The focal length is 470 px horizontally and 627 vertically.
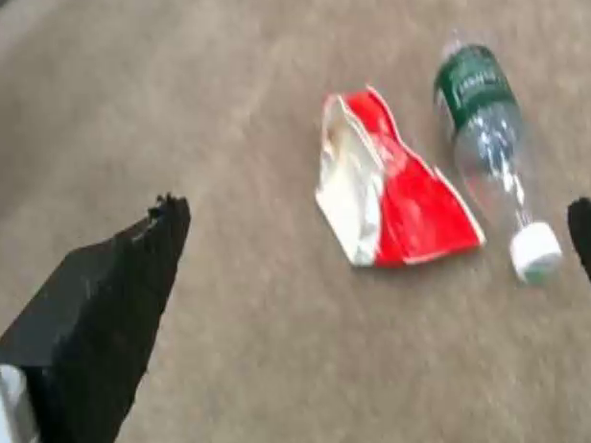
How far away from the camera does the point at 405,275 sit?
13.63 inches

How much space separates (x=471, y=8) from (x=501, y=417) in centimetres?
34.5

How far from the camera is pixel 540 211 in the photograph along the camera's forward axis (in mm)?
348

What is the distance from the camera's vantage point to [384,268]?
0.352 metres

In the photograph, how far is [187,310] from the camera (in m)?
0.371

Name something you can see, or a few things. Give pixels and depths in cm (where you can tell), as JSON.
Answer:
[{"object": "crushed red-and-white pack", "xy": [384, 192], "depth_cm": 32.9}, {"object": "small clear plastic bottle", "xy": [489, 133]}]

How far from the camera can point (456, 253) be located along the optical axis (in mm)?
345

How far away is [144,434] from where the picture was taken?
32.8 centimetres

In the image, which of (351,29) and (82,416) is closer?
(82,416)

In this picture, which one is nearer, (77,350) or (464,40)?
(77,350)

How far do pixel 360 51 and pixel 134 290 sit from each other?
0.426 meters

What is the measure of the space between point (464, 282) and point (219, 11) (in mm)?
395

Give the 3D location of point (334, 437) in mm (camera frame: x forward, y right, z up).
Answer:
(299, 26, -104)

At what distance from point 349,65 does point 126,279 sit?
41.3cm

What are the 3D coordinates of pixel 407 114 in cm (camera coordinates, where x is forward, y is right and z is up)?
(43.0, 10.6, 7.6)

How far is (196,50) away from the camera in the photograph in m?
0.543

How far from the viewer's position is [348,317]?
0.339 metres

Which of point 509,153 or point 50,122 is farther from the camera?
point 50,122
